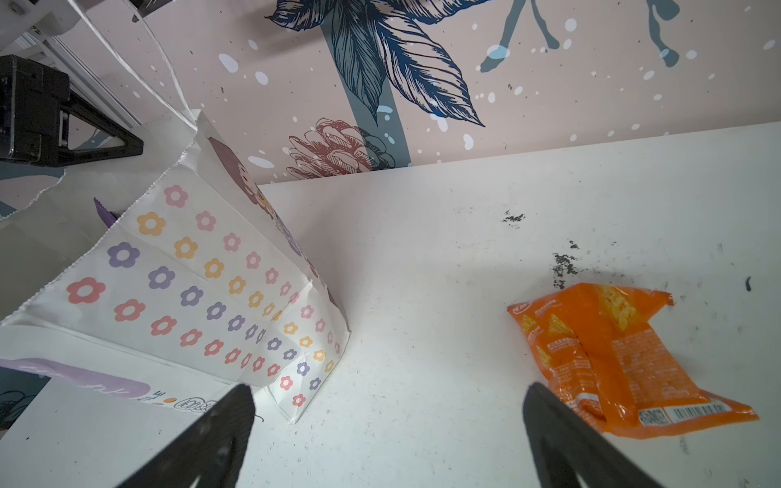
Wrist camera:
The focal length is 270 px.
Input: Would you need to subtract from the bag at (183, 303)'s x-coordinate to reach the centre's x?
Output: No.
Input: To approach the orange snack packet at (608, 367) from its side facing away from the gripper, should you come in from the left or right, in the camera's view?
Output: Right.
